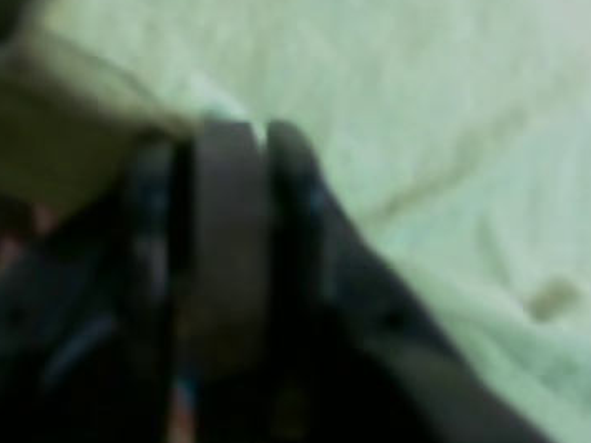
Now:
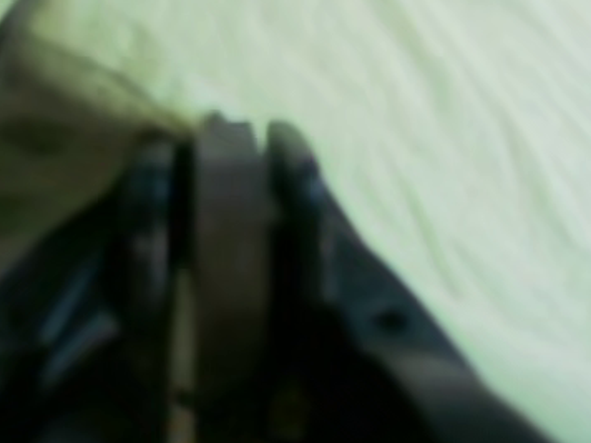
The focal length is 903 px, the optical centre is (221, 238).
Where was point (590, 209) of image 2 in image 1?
out of view
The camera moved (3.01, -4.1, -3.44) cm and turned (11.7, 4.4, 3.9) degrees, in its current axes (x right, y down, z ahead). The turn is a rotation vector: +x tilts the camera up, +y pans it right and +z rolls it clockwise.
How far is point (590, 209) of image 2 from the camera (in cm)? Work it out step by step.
Match in image 1: out of view, so can't triangulate
Depth by eye ≈ 43.8 cm
